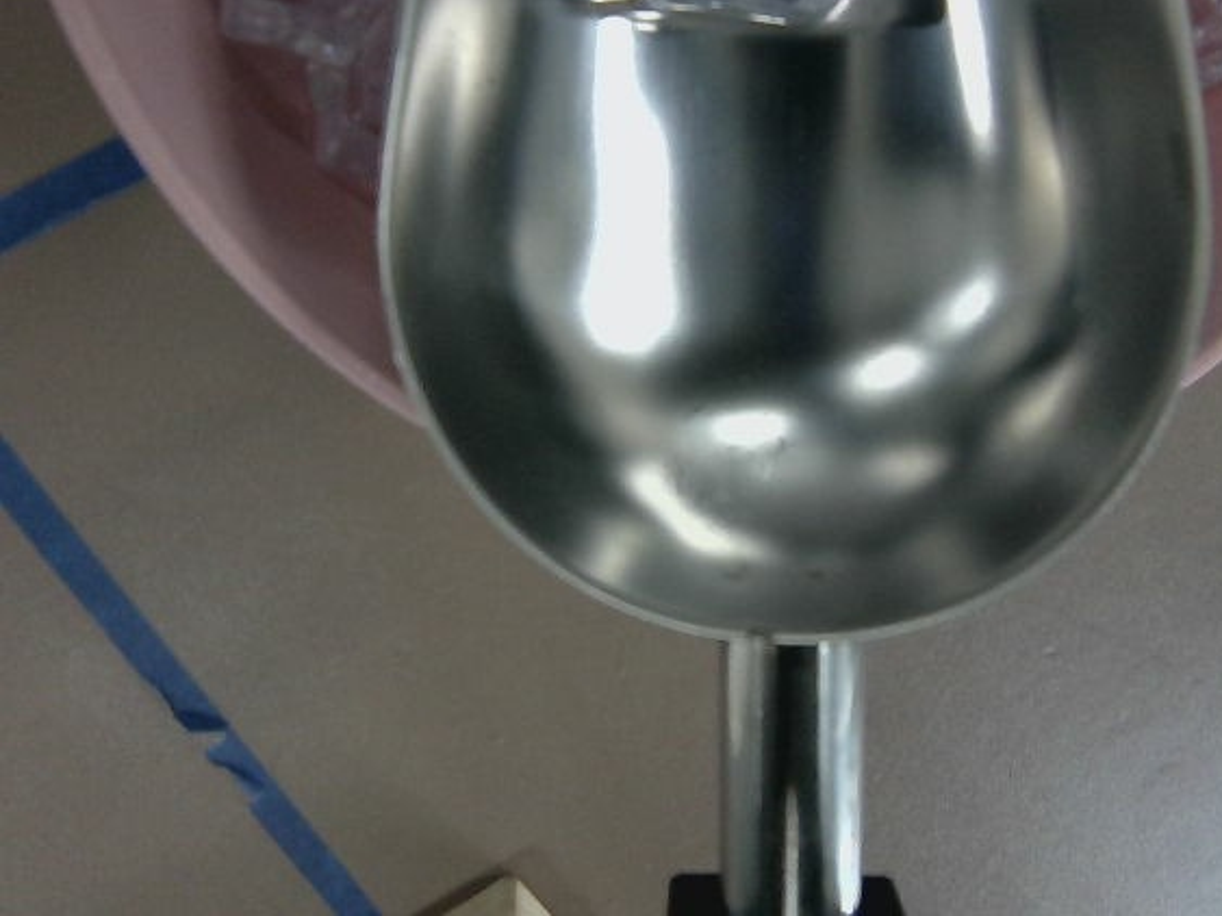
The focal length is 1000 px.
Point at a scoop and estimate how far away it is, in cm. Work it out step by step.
Position in the image: (793, 317)
Edge pixels: (415, 395), (1170, 395)
Span in the image = 1170 - 415 = 755 px
Actual span ≈ 9.6 cm
Distance = focal length × actual span / span in the image = 1000 × 9.6 / 755 = 12.7 cm
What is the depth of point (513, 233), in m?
0.134
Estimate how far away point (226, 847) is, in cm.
26.4
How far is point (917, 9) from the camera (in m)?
0.146
